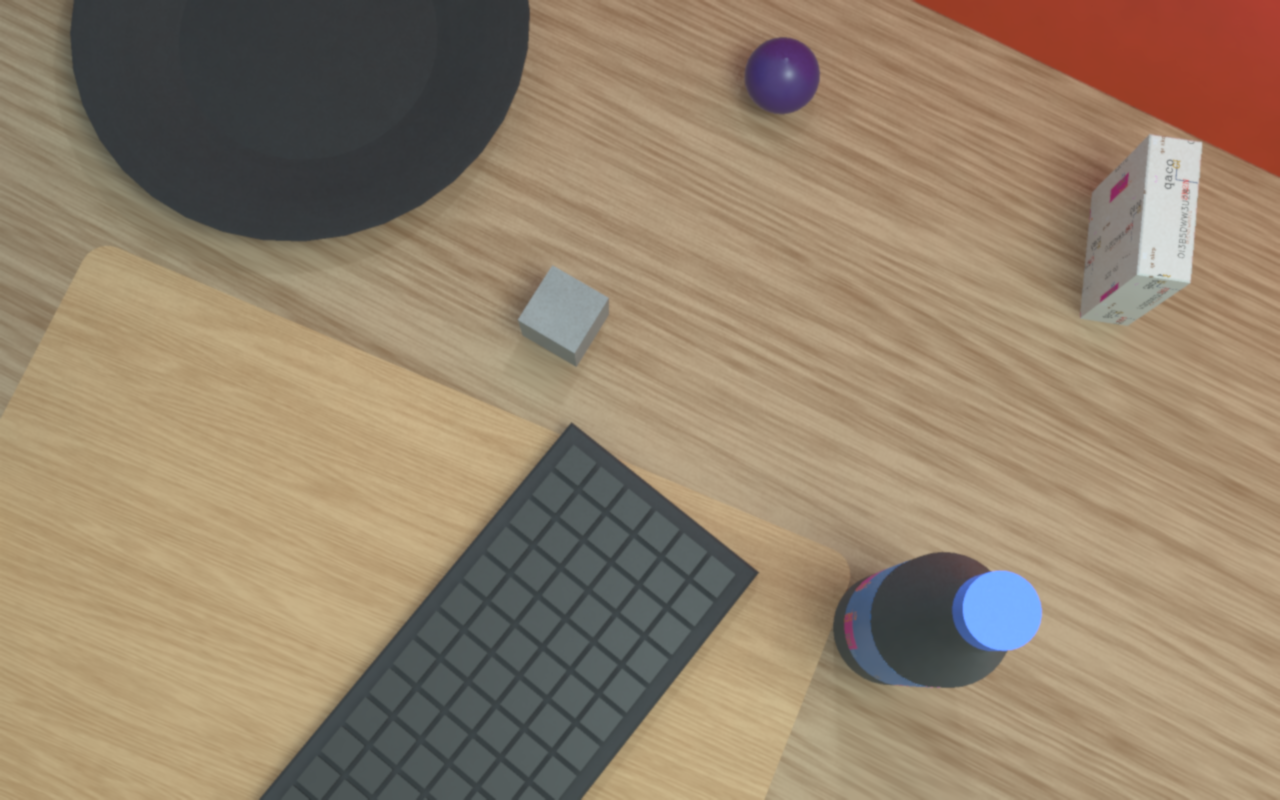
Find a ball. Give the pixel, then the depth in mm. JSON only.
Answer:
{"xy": [782, 75], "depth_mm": 780}

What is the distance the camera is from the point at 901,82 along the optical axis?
824 millimetres

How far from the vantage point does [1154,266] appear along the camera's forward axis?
2.331ft

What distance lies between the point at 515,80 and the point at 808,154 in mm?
173

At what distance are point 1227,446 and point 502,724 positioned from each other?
426 millimetres

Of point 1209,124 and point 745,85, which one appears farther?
point 1209,124

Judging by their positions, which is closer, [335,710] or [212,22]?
[335,710]

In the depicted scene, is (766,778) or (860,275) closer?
(766,778)

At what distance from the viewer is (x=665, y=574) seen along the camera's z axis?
751mm

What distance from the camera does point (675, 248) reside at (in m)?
0.803

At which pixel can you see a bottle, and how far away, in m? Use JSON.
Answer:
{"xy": [934, 621], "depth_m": 0.583}

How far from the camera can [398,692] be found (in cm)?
73.7

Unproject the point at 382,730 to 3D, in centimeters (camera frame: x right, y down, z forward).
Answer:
(-13.4, 17.2, 73.7)

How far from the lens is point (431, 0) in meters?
0.825

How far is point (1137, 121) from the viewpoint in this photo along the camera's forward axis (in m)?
0.822

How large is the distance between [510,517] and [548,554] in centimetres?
2.9

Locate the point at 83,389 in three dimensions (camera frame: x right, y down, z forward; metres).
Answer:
(-0.308, -0.006, 0.782)

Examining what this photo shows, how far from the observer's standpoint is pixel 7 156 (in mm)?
808

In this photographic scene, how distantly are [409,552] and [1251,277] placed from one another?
1.636 ft
